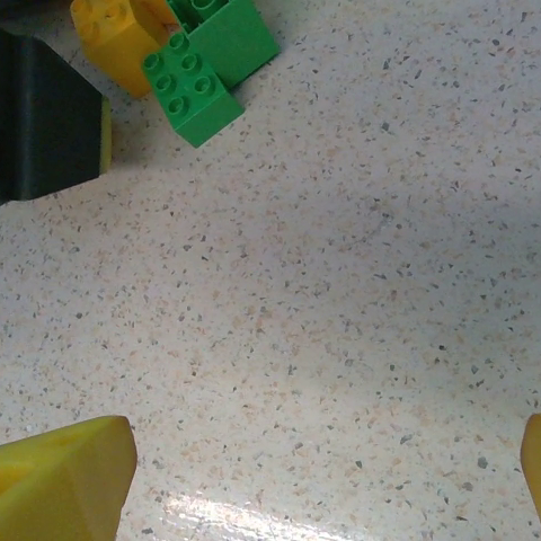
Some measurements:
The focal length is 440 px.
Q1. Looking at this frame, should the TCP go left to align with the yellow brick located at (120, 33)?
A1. Yes.

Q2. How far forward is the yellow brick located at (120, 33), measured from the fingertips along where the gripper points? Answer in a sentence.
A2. The yellow brick located at (120, 33) is 168 millimeters ahead.

